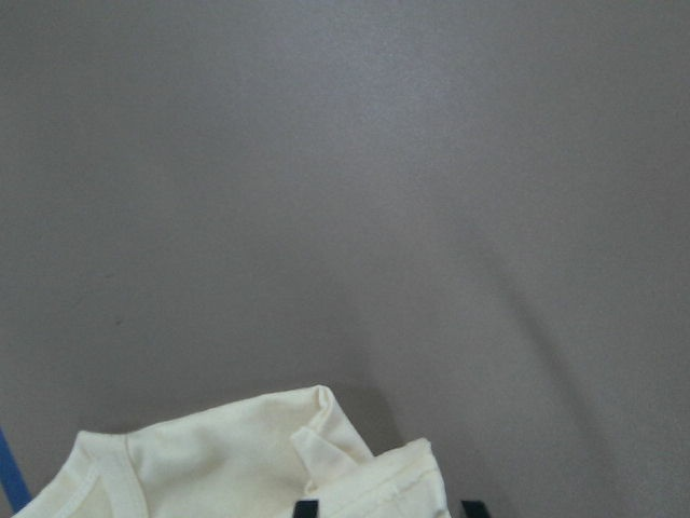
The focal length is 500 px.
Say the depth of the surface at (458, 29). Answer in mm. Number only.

222

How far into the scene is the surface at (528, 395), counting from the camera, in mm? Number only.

204

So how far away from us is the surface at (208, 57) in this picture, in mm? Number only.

230

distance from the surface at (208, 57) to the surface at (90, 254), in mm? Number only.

105

